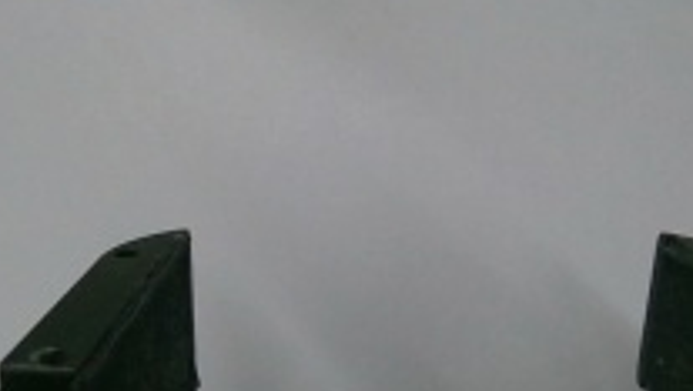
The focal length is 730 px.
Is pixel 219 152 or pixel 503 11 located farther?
pixel 503 11

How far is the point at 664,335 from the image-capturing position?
0.093 metres

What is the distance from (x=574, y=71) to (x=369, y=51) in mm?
51

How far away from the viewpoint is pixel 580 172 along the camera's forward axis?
16.1cm

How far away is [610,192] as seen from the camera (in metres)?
0.157

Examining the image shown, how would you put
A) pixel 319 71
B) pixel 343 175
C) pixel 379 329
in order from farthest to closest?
pixel 319 71
pixel 343 175
pixel 379 329

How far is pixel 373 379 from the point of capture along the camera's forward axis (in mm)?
132

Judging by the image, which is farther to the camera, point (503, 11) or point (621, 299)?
point (503, 11)

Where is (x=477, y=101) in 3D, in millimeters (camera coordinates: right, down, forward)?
(31, -22, 175)

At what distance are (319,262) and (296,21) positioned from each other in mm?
77

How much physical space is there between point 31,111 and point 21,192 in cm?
2.5

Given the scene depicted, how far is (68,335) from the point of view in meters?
0.071

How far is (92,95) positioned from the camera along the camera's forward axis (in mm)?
181

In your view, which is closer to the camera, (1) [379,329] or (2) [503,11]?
(1) [379,329]

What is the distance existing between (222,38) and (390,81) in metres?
0.047

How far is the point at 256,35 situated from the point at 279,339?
89mm

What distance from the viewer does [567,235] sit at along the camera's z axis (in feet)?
0.493

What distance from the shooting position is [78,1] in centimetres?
20.4

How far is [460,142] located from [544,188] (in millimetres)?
22

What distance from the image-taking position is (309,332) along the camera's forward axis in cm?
13.9

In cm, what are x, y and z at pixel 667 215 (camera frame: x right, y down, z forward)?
(6.8, 0.4, 15.3)

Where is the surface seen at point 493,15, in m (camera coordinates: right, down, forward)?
(0.039, -0.048, 0.194)

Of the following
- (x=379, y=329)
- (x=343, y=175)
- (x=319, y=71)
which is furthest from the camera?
(x=319, y=71)
